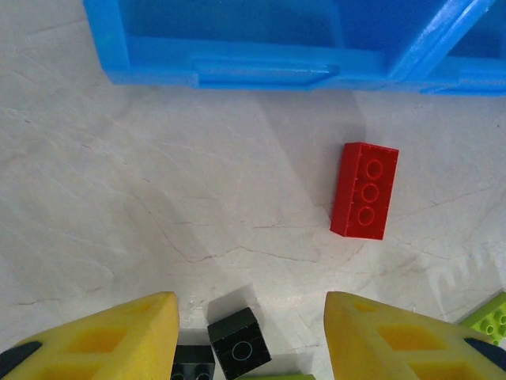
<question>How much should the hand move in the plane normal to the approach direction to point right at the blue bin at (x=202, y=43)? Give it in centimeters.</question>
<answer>It's 2.1 centimeters to the left and 7.1 centimeters up.</answer>
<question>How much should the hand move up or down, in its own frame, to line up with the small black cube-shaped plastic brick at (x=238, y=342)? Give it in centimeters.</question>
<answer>The gripper should go 10.1 centimeters down.</answer>
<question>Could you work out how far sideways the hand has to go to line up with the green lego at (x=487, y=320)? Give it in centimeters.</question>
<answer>20.9 centimeters to the right, roughly.</answer>
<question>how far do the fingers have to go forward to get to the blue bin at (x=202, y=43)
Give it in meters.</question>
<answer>The blue bin at (x=202, y=43): 0.087 meters.</answer>
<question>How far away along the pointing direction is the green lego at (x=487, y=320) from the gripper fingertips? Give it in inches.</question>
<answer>It's 4.9 inches.</answer>
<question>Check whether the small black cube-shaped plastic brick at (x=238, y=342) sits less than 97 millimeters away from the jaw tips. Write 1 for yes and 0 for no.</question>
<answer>0</answer>
